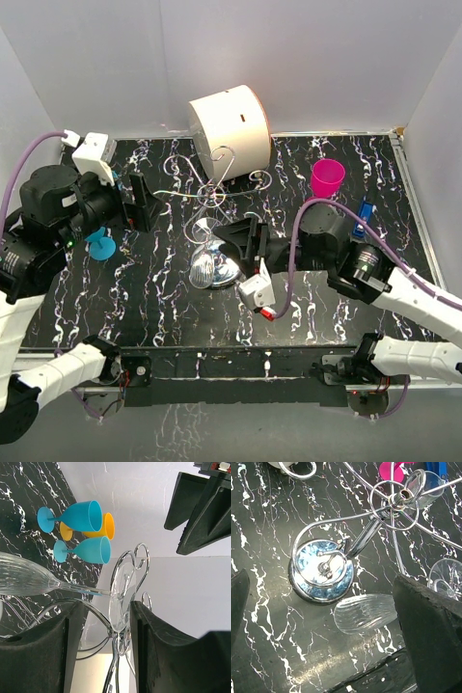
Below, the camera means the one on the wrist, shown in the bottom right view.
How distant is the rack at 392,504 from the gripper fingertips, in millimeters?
127

